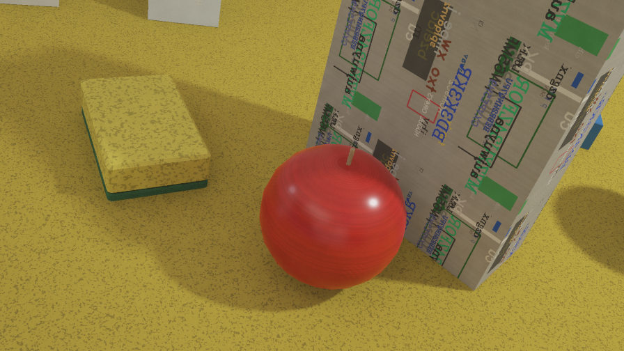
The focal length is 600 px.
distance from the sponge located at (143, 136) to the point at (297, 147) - 5 inches
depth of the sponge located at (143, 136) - 15 inches
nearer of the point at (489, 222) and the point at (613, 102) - The point at (489, 222)
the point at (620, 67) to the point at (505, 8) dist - 3 inches
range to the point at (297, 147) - 18 inches
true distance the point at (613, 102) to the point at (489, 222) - 14 inches
